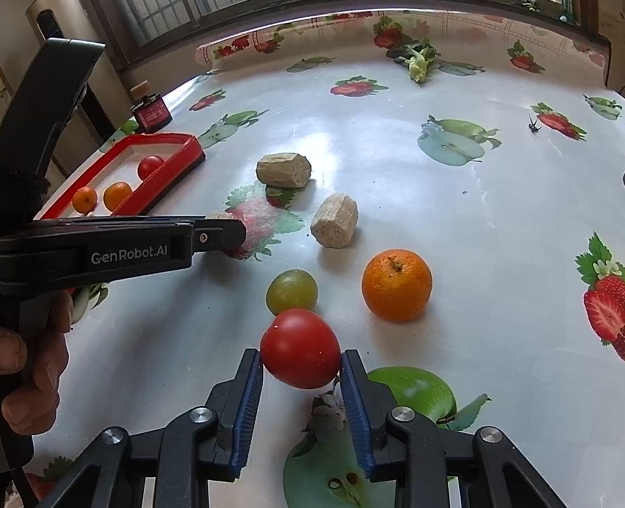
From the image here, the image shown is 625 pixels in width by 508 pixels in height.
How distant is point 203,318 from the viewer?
0.171 metres

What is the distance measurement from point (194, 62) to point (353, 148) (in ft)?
5.691

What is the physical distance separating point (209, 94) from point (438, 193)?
18.86 inches

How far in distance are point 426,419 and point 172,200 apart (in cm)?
27.6

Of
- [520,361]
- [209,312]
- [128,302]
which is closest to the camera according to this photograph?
[520,361]

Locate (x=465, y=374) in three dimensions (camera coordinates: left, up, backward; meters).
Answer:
(-0.073, -0.055, -0.121)

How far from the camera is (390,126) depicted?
0.268 meters

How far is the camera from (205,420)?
0.223 feet

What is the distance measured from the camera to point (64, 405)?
0.144 meters

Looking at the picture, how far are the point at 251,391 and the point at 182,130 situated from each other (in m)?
0.418

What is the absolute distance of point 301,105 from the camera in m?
0.342

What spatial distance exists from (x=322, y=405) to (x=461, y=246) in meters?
0.120

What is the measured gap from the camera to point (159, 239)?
0.102m

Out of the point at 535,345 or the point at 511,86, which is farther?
the point at 511,86

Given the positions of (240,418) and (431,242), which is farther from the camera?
(431,242)

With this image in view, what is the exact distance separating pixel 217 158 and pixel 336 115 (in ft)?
0.446

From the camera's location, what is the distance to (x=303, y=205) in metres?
0.217

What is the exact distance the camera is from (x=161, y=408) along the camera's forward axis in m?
0.137

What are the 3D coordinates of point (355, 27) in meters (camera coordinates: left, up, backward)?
(-0.089, 0.448, -0.466)

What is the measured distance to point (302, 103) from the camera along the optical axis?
34.7cm

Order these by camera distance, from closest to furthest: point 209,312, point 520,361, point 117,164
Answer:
point 520,361, point 209,312, point 117,164

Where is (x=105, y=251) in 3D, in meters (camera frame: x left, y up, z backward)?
(0.069, 0.002, -0.084)

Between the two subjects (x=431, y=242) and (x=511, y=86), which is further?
(x=511, y=86)
